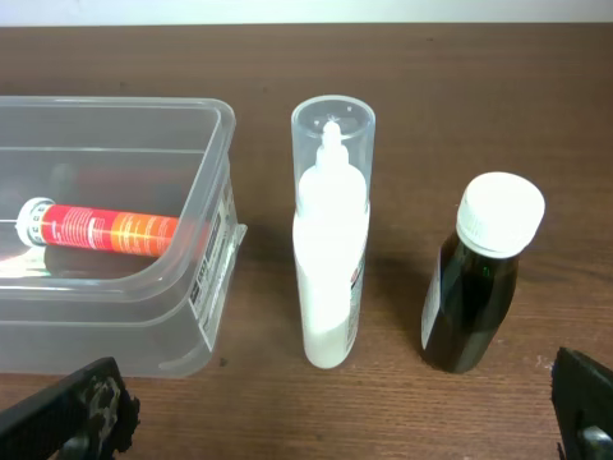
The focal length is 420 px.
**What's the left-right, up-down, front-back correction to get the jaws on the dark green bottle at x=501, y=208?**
Go 6.7 cm right, 1.4 cm up and 7.2 cm forward.

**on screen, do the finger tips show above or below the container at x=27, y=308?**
In the photo, the finger tips are below the container at x=27, y=308.

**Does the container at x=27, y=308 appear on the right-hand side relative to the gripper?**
no

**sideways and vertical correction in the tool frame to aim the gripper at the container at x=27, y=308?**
The in-plane displacement from the gripper axis to the container at x=27, y=308 amounts to 12.0 cm left and 2.8 cm down.

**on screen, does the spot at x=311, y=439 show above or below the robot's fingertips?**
In the image, the spot at x=311, y=439 is below the robot's fingertips.

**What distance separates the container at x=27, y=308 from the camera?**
About 16.7 cm.

